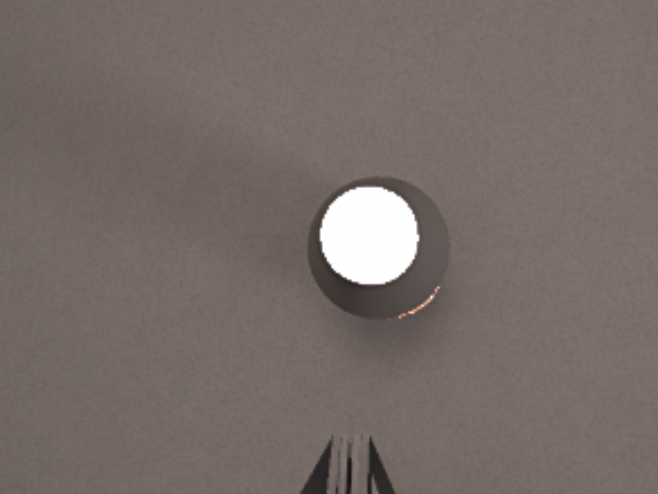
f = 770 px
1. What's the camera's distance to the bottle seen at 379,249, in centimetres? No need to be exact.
24
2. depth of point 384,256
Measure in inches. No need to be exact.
9
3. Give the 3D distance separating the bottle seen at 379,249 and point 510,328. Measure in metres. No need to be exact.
0.17
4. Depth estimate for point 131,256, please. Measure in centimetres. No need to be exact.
41
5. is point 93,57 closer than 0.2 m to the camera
no
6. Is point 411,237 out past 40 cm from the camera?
no
